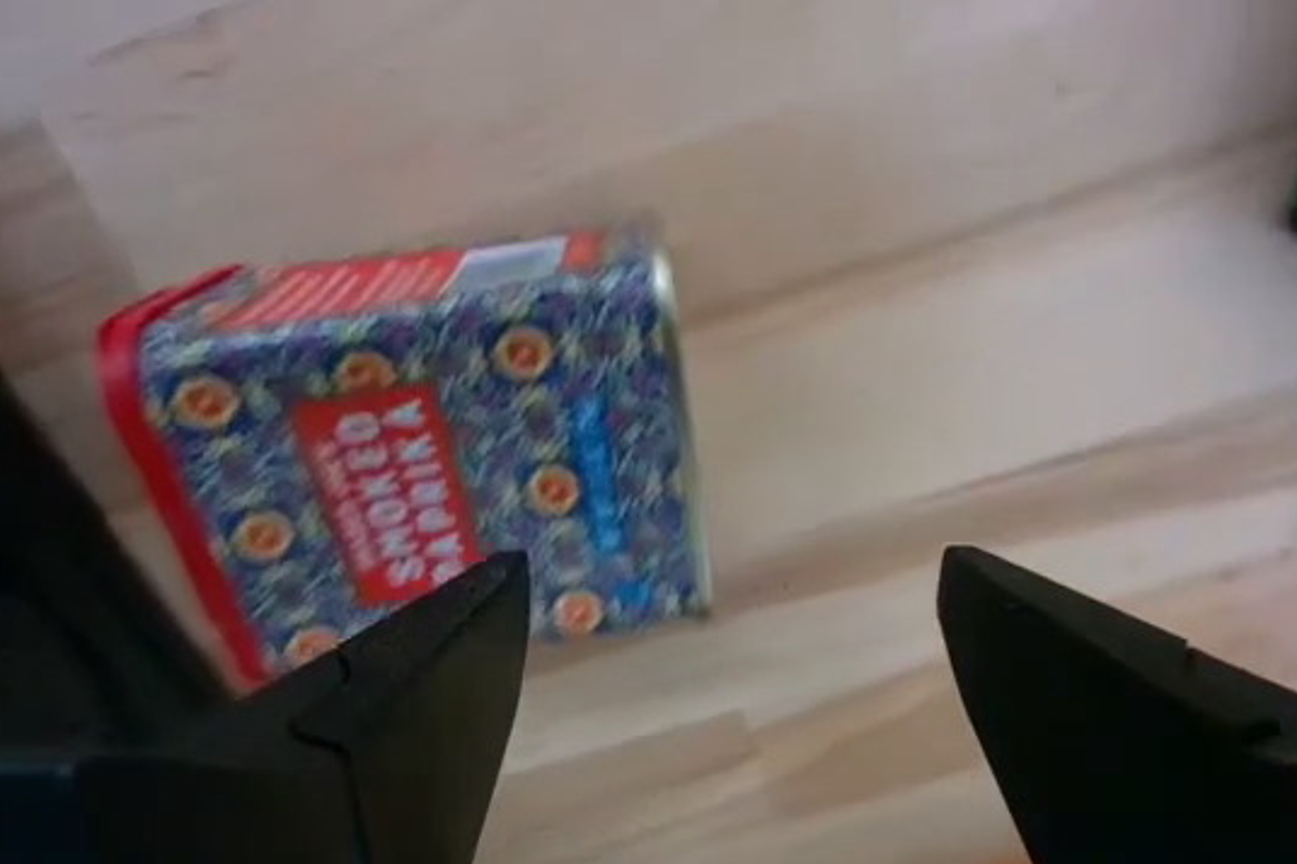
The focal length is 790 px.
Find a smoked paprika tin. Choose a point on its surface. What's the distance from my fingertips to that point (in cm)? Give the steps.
Where the fingertips would meet: pixel (740, 579), depth ≈ 11.0 cm
Smoked paprika tin: pixel (446, 448), depth ≈ 11.5 cm
Forward = object depth - fingertip depth = 11.5 - 11.0 = 0.5 cm
Right of the fingertips ≈ -4.2 cm
Down from the fingertips ≈ -1.8 cm
Distance = √(forward² + right² + down²) = √(0.5² + (-4.2)² + (-1.8)²) = 4.6 cm
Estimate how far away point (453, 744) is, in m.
0.078
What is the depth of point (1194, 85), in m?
0.142
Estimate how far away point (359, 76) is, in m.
0.133
